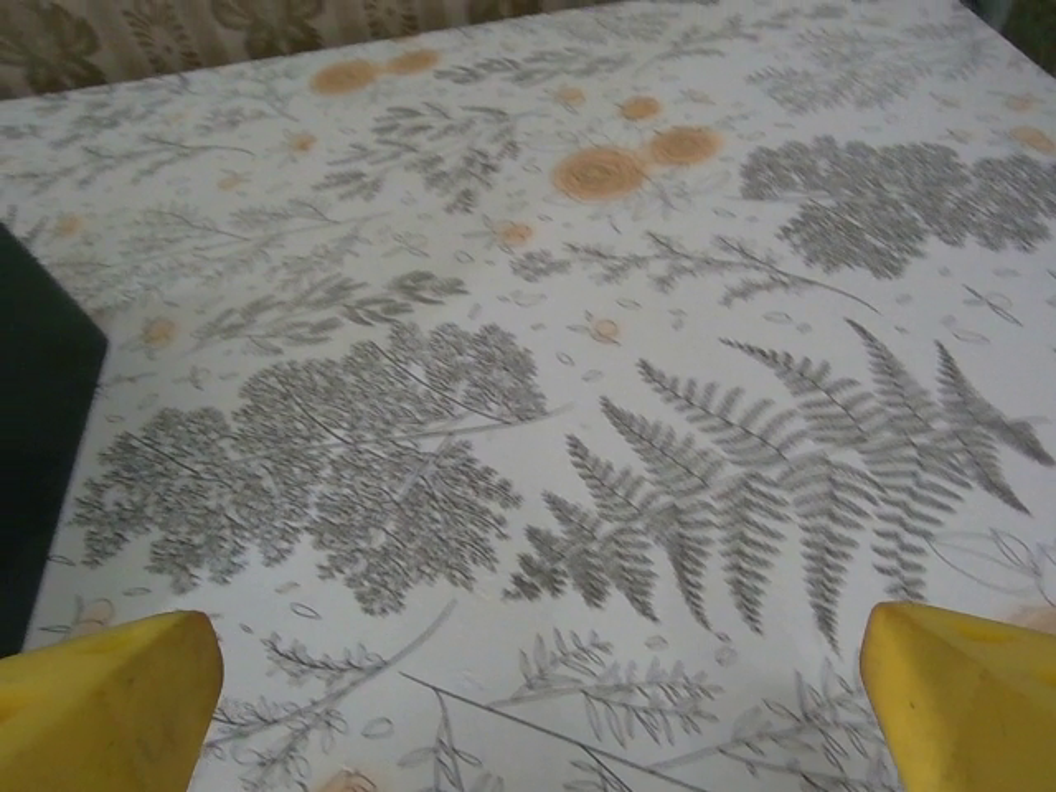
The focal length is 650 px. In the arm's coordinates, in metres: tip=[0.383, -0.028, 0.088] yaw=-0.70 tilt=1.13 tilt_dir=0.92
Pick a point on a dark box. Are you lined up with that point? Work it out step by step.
Dark box: at (33, 446)
Going straight down, the gripper lands at: (574, 747)
Gap right in the picture: about -0.159 m
Gap up in the picture: about 0.083 m
Picture right, in the arm's axes = (cos(yaw), sin(yaw)) = (cos(-0.70), sin(-0.70)) = (0.765, -0.644)
Picture up, in the arm's axes = (-sin(yaw), cos(yaw)) = (0.644, 0.765)
Move = gap right * picture right + gap up * picture up = -0.159 * (0.765, -0.644) + 0.083 * (0.644, 0.765) = (-0.068, 0.166) m
Goal = tip + move = (0.383, -0.028) + (-0.068, 0.166) = (0.315, 0.138) m
Length of the move = sqrt((-0.068)^2 + 0.166^2) = 0.179 m
Lined up (within 0.02 m)? 0.179 >= 0.02, so no
